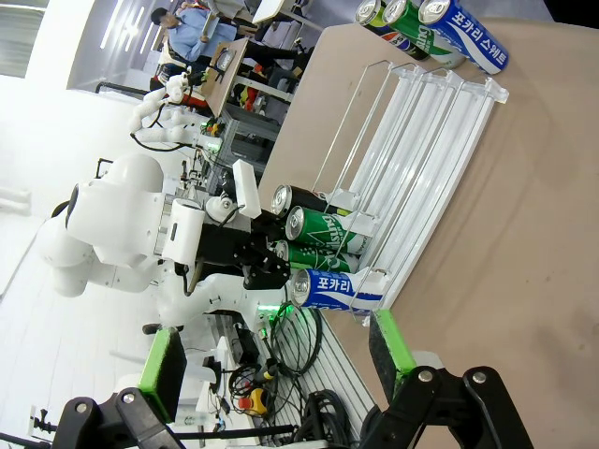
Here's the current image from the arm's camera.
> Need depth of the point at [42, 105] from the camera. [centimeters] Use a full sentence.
In camera coordinates, the point at [42, 105] has a depth of 294.5 centimeters.
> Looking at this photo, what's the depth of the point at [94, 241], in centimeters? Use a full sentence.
From the lens, the point at [94, 241] is about 37.2 centimeters away.
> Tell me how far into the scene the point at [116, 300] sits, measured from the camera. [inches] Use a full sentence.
Seen from the camera, the point at [116, 300] lies at a depth of 128.5 inches.
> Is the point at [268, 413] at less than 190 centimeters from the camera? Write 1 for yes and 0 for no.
1
